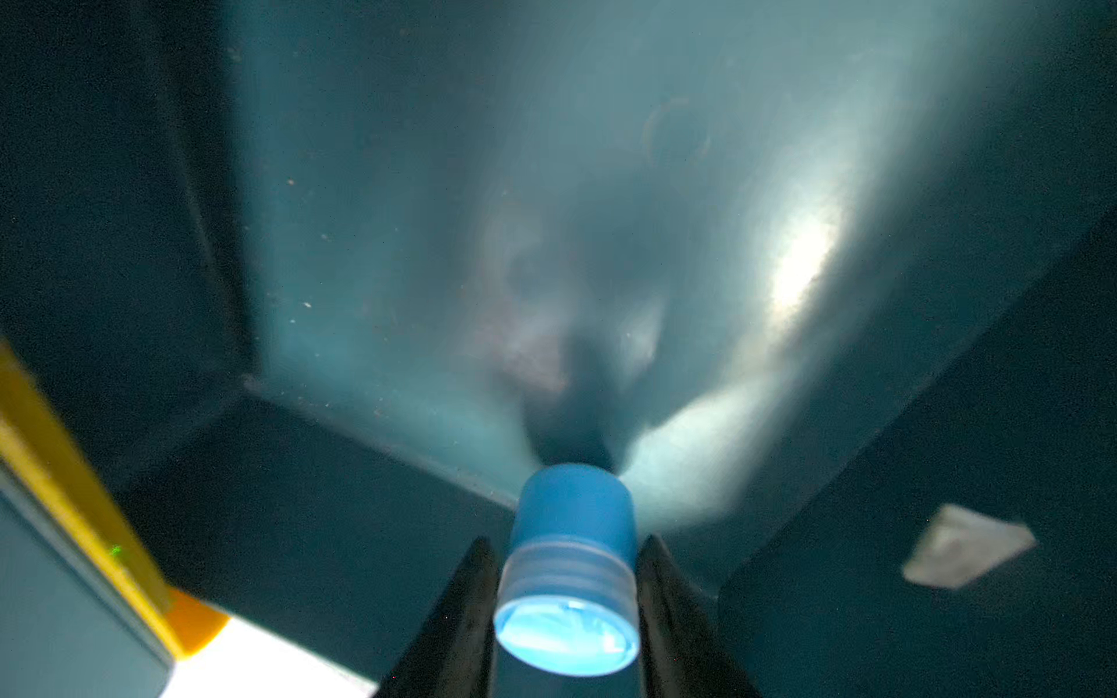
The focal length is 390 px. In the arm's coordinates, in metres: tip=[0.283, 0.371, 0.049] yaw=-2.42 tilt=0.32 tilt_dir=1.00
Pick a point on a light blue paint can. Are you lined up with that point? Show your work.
Light blue paint can: at (571, 567)
Spot straight below the gripper: (562, 564)
Offset right in the picture ≈ 0.005 m
Offset up in the picture ≈ 0.013 m
Picture right, in the arm's axes = (cos(yaw), sin(yaw)) = (cos(-2.42), sin(-2.42)) = (-0.751, -0.661)
Picture up, in the arm's axes = (-sin(yaw), cos(yaw)) = (0.661, -0.751)
Move = offset right * picture right + offset up * picture up = 0.005 * (-0.751, -0.661) + 0.013 * (0.661, -0.751) = (0.005, -0.013) m
Target = tip + move = (0.283, 0.371) + (0.005, -0.013) = (0.288, 0.358) m
Distance to move = sqrt(0.005^2 + (-0.013)^2) = 0.014 m
Lined up (within 0.02 m)? 0.014 < 0.02, so yes
